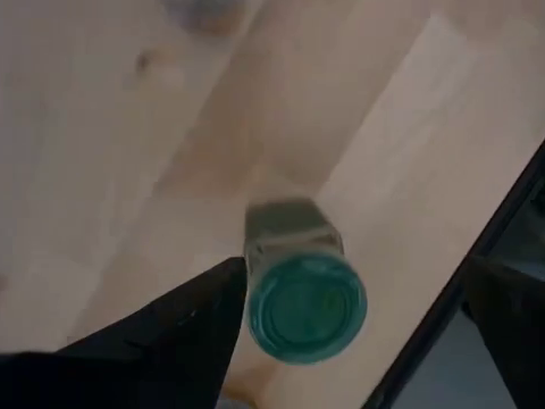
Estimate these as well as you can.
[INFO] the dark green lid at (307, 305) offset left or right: left: 0.6 in
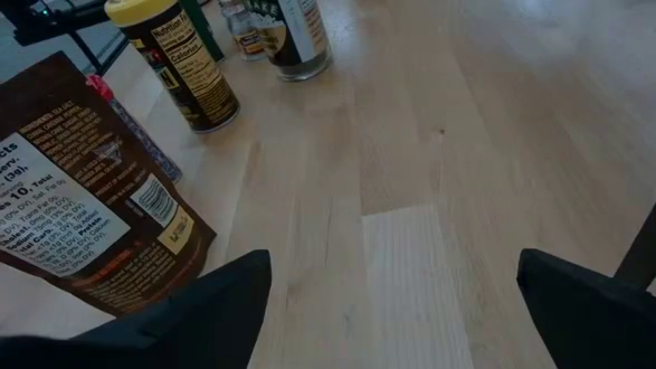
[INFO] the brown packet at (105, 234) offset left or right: left: 5.2 in
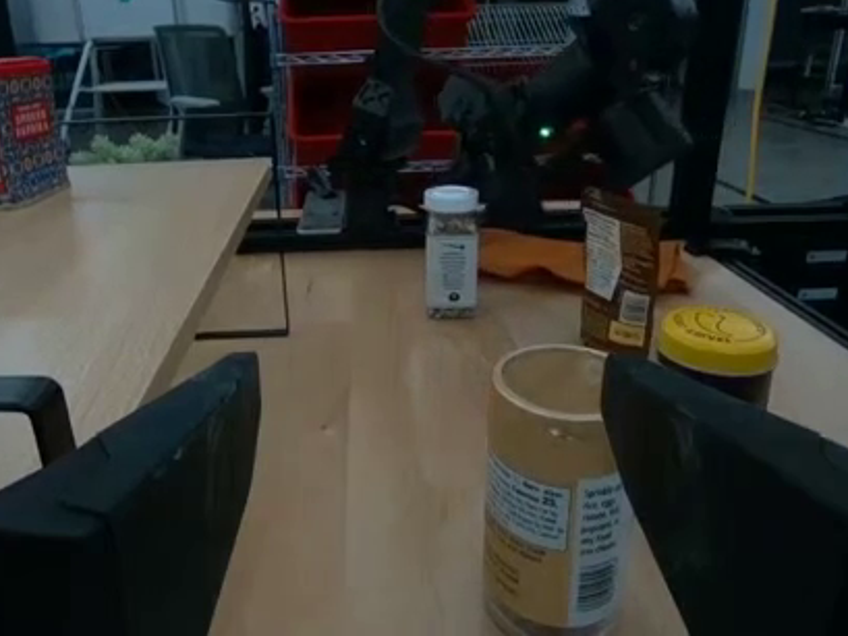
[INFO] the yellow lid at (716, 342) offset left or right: right: 5.5 in
